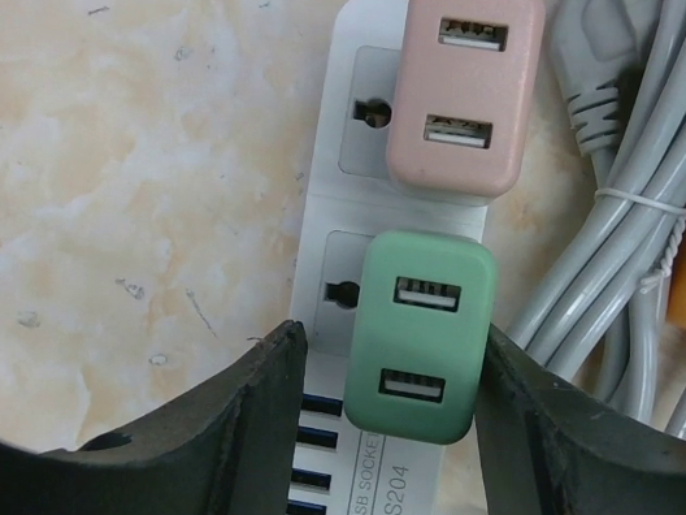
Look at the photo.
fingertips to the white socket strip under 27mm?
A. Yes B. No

B

